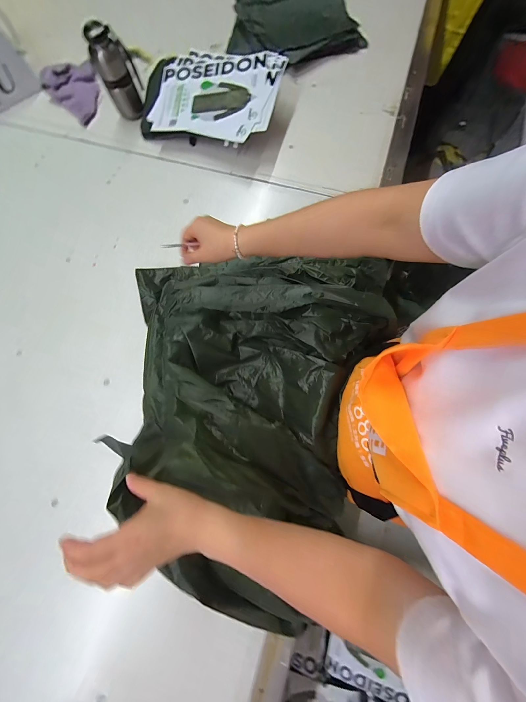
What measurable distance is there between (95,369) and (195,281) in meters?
0.324

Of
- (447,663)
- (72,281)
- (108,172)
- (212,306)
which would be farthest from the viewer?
(108,172)

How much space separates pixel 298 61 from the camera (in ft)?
2.331

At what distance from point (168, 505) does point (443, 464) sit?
0.273 m

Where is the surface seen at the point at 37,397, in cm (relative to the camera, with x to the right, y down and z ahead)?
(-50.1, 10.3, 55.2)

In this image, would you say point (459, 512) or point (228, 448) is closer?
point (459, 512)

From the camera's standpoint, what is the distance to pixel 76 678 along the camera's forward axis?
16.99 inches

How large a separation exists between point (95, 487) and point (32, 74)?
114.2 centimetres

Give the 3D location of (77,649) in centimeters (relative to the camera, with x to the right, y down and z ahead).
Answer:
(-33.5, 53.9, 44.9)

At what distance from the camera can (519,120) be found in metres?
1.302

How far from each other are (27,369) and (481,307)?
0.799 metres

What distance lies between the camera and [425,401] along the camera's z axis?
0.234 meters

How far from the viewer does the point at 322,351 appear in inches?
18.28

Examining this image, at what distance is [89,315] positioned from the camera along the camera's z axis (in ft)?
1.990

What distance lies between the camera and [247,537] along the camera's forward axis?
11.25 inches

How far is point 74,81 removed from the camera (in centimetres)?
70.7

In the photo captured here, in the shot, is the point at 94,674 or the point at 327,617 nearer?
the point at 327,617

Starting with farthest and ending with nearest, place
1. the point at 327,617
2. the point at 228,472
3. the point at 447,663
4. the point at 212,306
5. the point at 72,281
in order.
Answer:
the point at 72,281, the point at 212,306, the point at 228,472, the point at 327,617, the point at 447,663

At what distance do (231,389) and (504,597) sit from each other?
1.438 ft

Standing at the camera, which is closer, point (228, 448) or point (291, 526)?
point (291, 526)

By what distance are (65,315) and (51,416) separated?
0.767 ft

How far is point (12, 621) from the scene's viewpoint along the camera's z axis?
0.444 metres

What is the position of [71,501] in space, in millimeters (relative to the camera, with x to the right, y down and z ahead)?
(-384, 302, 498)
